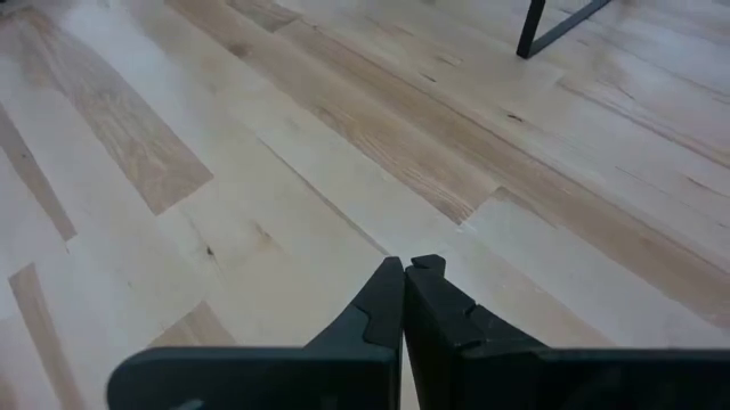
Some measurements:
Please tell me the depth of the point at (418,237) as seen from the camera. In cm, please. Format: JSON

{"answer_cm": 22.5}

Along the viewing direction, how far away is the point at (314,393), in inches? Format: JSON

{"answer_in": 1.4}

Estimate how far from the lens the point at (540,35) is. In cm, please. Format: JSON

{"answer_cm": 32.8}

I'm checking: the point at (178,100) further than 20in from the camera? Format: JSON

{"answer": false}

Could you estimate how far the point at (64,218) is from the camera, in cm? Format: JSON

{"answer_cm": 25.0}

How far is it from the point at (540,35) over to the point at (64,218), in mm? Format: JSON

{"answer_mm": 403}

